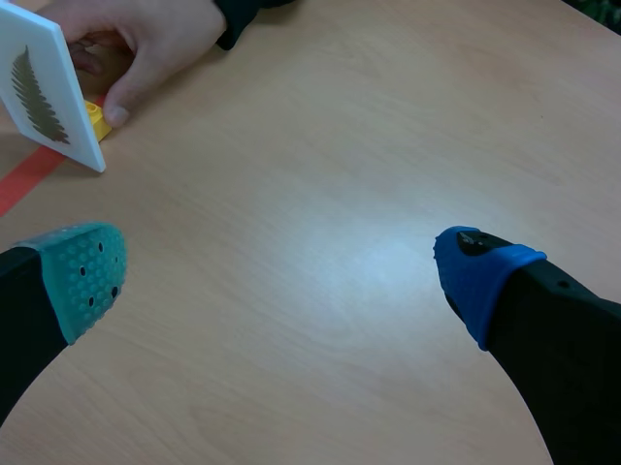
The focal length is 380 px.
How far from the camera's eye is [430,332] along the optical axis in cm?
29.5

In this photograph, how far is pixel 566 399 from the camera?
2.74 inches

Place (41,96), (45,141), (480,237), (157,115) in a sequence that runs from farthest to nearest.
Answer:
(157,115)
(45,141)
(41,96)
(480,237)

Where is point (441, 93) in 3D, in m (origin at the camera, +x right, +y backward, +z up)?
(0.128, -0.385, 0.140)

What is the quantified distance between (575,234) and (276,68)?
12.85 inches

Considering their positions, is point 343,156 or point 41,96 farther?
point 343,156

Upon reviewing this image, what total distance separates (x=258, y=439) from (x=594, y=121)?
473 millimetres

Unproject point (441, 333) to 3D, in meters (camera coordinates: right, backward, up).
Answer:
(0.098, -0.296, -0.081)

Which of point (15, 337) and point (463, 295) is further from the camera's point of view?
point (463, 295)

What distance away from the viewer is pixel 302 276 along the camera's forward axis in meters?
0.287

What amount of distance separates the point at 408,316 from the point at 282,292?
0.329 ft

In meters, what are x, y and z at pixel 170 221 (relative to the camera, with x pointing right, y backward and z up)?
(-0.107, -0.278, 0.007)

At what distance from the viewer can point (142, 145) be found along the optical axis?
293mm

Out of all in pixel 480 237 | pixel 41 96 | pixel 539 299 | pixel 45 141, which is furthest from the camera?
pixel 45 141

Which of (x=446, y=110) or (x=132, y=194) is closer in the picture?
(x=132, y=194)

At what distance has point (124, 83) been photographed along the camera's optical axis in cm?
27.5

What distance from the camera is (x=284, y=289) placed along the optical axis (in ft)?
0.921

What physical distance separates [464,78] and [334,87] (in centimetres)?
14.9

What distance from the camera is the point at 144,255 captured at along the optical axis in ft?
0.872

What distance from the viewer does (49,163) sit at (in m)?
0.272

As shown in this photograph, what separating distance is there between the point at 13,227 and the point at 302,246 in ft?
0.651

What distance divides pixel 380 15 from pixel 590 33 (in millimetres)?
293

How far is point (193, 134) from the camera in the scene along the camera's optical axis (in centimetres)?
30.7
